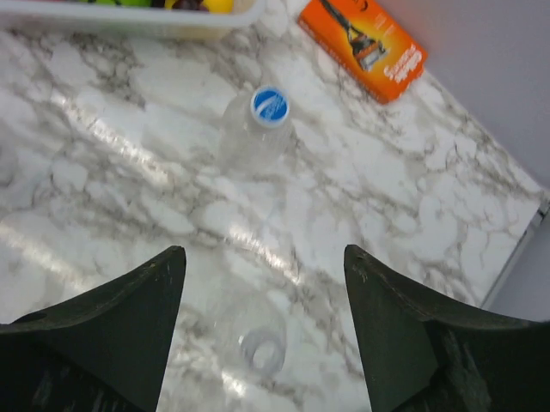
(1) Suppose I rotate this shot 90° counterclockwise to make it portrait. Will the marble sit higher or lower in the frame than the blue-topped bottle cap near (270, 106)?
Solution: Lower.
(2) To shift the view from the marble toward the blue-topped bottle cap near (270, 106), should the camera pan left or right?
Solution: Right.
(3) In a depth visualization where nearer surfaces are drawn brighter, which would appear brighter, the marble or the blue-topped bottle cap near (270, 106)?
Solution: The blue-topped bottle cap.
